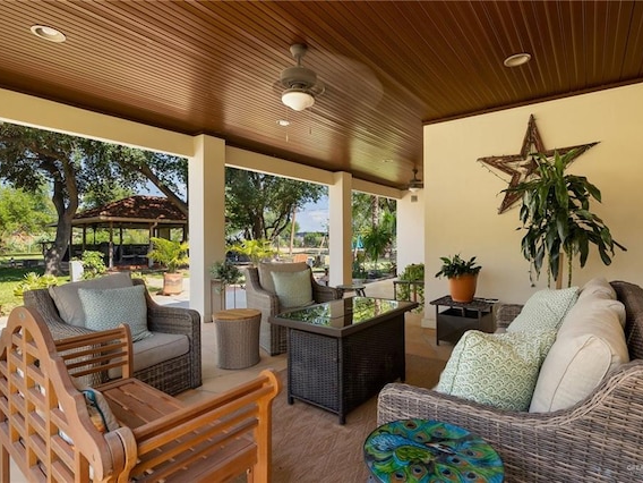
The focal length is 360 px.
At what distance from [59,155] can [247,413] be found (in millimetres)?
8340

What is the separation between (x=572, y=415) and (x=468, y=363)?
361 millimetres

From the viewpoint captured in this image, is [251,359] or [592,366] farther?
[251,359]

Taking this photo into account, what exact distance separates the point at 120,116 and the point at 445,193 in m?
4.27

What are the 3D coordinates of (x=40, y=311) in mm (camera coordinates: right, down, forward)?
(-1987, 492, 2562)

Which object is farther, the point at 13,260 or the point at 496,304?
the point at 13,260

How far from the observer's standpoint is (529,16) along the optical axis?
247cm

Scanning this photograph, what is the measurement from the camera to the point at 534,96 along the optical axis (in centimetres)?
400

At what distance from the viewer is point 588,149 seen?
149 inches

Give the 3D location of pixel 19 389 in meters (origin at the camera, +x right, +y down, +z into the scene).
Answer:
(-1.24, 0.61, 1.49)

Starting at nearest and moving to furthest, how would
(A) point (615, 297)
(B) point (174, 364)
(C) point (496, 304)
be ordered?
(A) point (615, 297), (B) point (174, 364), (C) point (496, 304)

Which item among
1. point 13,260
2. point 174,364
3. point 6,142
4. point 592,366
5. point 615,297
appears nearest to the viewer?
point 592,366

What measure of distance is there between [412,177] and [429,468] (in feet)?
27.8

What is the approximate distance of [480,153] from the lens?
4443 millimetres

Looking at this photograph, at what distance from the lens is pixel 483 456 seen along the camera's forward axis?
1.05m

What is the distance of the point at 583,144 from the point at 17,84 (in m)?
5.91

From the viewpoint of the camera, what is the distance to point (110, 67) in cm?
328

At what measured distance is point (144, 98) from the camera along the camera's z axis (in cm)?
399

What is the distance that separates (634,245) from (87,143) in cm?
952

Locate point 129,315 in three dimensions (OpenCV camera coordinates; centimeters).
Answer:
(-147, 57, 276)

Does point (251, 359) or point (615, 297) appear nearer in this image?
point (615, 297)

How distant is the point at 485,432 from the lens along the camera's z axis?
1.21 m

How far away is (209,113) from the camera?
14.8ft
